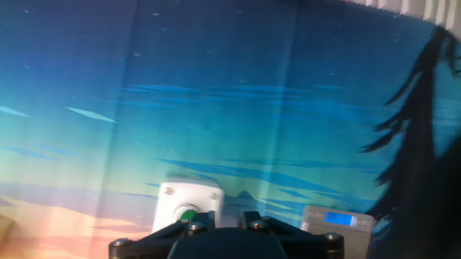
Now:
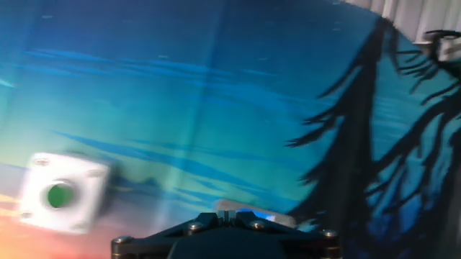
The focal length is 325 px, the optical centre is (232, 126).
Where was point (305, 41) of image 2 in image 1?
[369, 53]
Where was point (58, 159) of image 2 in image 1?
[181, 186]
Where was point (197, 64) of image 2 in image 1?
[274, 84]
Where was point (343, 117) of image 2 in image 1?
[408, 121]
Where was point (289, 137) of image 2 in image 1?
[362, 144]
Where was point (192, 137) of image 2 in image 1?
[276, 152]
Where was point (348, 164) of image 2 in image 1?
[416, 163]
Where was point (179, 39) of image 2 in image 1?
[257, 63]
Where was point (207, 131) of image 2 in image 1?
[289, 145]
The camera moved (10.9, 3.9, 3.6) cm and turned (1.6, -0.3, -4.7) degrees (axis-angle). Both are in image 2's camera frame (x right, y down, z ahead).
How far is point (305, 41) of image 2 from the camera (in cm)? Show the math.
Match in image 1: (369, 53)
Lens distortion: small
Without the rotation = (369, 53) rotated by (-1.6, 0.3, 4.7) degrees = (375, 74)
Parallax in x = 375 - 305 = 70 px
Pixels from centre = 375 - 232 = 143 px
Depth = (focal length * move right - pixels from centre * move ahead) / parallax = (325 * 10.9 - 143 * 3.6) / 70 = (3542.5 - 514.8) / 70 = 3027.7 / 70 = 43.3 cm
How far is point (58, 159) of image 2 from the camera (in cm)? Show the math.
Match in image 1: (181, 186)
Lens distortion: small
Without the rotation = (181, 186) rotated by (-1.6, 0.3, 4.7) degrees = (177, 191)
Parallax in x = 177 - 58 = 119 px
Pixels from centre = 177 - 232 = -55 px
Depth = (focal length * move right - pixels from centre * move ahead) / parallax = (325 * 10.9 - (-55) * 3.6) / 119 = (3542.5 - (-198)) / 119 = 3740.5 / 119 = 31.4 cm
